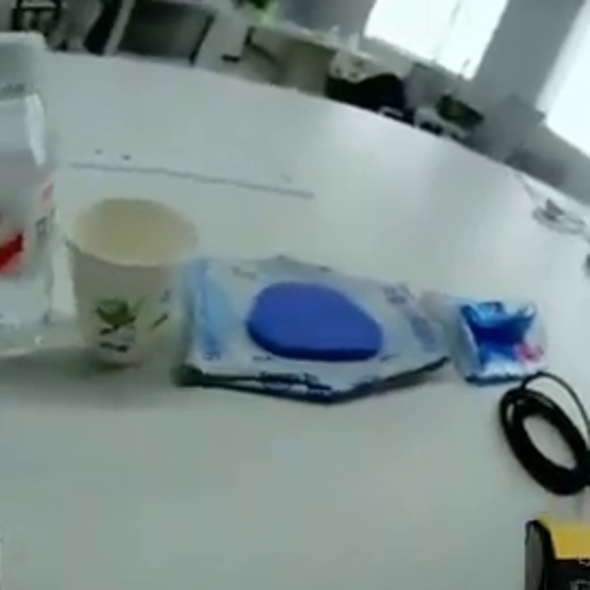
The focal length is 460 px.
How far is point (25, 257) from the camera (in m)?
0.21
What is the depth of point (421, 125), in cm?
223.9
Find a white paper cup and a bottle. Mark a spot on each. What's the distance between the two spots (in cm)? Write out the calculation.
White paper cup: at (131, 244), depth ≈ 24.7 cm
Bottle: at (1, 157), depth ≈ 17.2 cm
Difference across the image ≈ 5.2 cm
Depth difference = 24.7 − 17.2 = 7.5 cm
Total distance = √(difference across the image² + depth difference²) = √(5.2² + 7.5²) = 9.1 cm
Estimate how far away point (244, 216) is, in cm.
45.1
